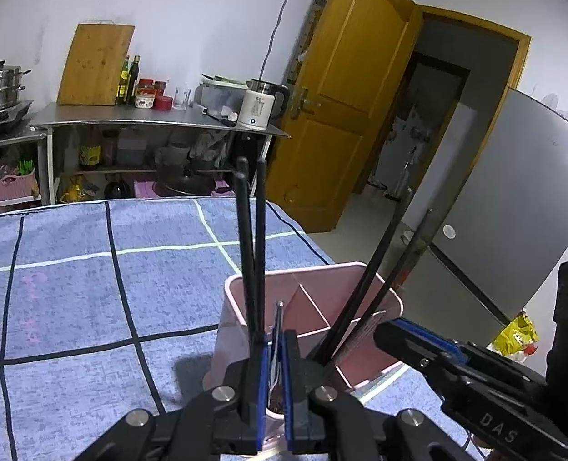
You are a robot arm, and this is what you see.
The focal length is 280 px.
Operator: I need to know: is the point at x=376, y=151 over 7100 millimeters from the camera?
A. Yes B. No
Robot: B
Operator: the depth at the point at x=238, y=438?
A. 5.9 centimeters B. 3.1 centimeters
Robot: A
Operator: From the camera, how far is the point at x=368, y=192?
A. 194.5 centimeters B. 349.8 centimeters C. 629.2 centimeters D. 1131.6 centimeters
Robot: B
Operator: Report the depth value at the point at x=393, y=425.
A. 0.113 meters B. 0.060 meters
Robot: B
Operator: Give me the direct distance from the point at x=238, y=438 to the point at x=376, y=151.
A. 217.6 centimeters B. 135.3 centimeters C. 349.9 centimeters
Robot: C
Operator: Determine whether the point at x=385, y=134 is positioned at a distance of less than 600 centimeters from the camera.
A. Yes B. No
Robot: A
